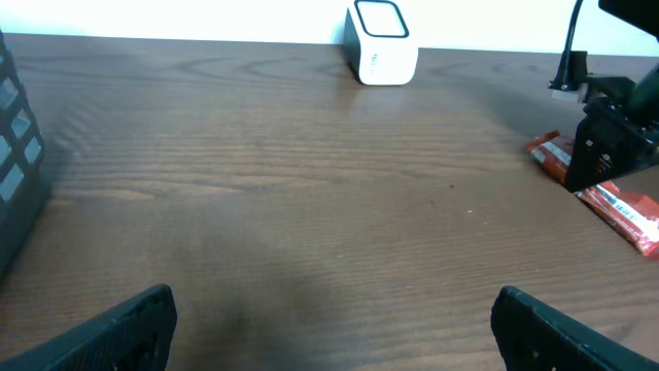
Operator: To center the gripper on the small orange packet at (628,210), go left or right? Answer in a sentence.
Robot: From the hand's current position, the small orange packet at (628,210) is to the right.
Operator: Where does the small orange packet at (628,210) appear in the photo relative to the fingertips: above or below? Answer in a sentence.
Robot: The small orange packet at (628,210) appears above the fingertips in the photo.
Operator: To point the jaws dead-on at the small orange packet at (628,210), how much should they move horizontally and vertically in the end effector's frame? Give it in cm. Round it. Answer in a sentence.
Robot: To center the small orange packet at (628,210) on the tool axis, the gripper moves 30 cm to the right and 9 cm down.
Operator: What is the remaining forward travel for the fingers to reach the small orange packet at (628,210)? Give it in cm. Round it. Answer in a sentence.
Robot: Measured along the approach axis, the fingertips are short of the small orange packet at (628,210) by 22 cm.
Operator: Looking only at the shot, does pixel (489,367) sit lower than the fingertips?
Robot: Yes.
